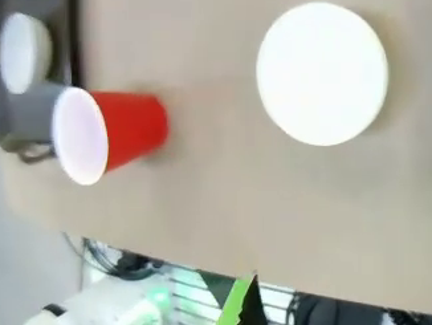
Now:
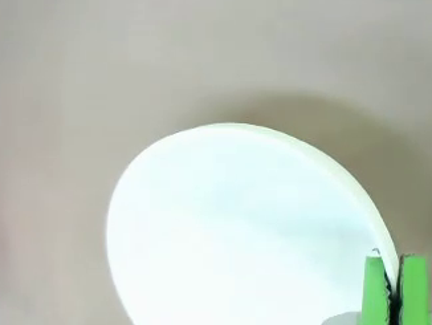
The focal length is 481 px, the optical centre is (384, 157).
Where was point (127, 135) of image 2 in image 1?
[257, 23]
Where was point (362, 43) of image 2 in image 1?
out of view
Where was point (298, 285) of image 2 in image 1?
[328, 39]
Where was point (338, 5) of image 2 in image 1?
out of view
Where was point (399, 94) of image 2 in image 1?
out of view
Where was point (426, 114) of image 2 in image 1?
out of view
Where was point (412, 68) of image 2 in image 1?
out of view
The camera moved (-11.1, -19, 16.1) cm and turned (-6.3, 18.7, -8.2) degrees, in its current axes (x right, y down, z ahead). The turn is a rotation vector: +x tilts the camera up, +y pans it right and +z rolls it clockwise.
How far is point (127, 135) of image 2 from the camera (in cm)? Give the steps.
Match in image 1: (257, 23)
Lens distortion: too large to triangulate
Depth by eye ~ 20.3 cm
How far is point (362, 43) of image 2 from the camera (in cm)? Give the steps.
Match in image 1: out of view, so can't triangulate
Depth by eye ~ 18.3 cm
